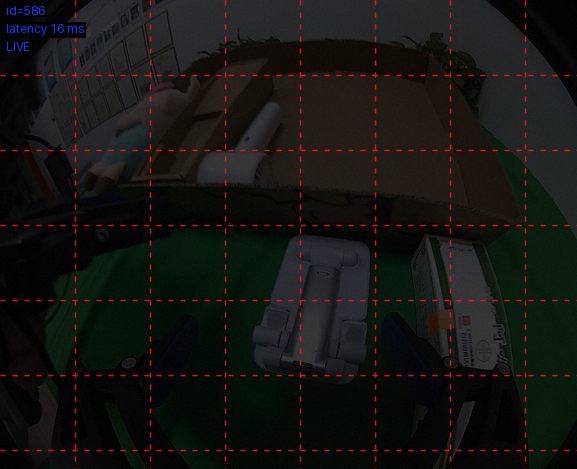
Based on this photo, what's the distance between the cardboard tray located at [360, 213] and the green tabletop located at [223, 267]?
10.6 cm
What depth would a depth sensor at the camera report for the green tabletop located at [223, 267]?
16.4 cm
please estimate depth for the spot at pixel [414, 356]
7.3 cm
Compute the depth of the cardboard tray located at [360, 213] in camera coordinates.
13.7 cm
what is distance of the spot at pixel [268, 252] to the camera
17.0 cm
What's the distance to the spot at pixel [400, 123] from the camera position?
21.3 cm
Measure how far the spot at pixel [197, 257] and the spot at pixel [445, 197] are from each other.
23.1 cm
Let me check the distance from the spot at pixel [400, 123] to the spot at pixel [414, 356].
25.9 cm
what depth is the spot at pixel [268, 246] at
17.2 cm
